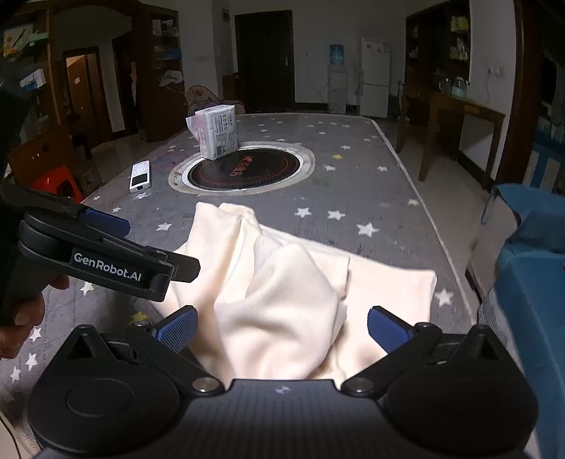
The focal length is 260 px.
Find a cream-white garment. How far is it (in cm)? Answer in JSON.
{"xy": [283, 305], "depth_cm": 16.0}
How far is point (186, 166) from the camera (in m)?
0.561
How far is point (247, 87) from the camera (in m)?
4.196
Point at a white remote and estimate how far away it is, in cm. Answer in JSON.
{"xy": [140, 180], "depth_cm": 48.0}
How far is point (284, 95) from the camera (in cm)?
426.3
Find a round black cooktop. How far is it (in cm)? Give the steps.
Pixel: (251, 168)
Edge pixels: (188, 176), (299, 162)
Span in pixels = sqrt((299 - 188)^2 + (176 - 162)^2) = 112 px
True span ≈ 23.7 cm
Depth = focal length * true span / span in pixels = 260 * 23.7 / 112 = 55.0 cm
